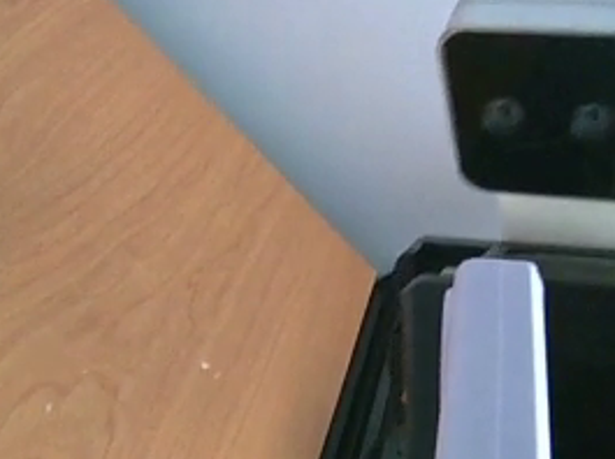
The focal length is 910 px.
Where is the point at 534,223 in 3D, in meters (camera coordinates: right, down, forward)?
(0.053, -0.001, 0.208)

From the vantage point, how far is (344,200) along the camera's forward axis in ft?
2.509

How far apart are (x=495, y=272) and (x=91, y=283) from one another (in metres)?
0.418

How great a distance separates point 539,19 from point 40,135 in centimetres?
42.4

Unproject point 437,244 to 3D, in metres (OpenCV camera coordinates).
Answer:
(0.033, 0.004, 0.227)

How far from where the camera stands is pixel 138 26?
0.689m

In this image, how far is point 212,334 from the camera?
0.555 meters

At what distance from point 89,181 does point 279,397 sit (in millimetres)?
169

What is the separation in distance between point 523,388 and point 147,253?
18.54 inches

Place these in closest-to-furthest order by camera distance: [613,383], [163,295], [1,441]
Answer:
[613,383] < [1,441] < [163,295]

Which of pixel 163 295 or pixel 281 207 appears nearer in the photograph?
pixel 163 295

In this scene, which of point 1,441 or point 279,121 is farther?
point 279,121

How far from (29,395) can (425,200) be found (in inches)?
15.56

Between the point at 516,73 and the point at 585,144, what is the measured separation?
21mm

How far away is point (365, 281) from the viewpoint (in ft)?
2.366

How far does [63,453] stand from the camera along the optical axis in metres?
0.433

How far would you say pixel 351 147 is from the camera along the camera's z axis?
74.2cm

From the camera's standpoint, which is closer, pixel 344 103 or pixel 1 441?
pixel 1 441

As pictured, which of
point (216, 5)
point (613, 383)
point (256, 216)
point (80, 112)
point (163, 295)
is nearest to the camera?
point (613, 383)

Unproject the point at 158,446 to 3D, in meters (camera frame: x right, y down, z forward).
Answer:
(-0.074, 0.111, 0.476)

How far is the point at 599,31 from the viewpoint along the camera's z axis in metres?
0.163

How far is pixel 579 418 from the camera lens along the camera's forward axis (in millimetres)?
199

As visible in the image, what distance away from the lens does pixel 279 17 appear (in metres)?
0.705
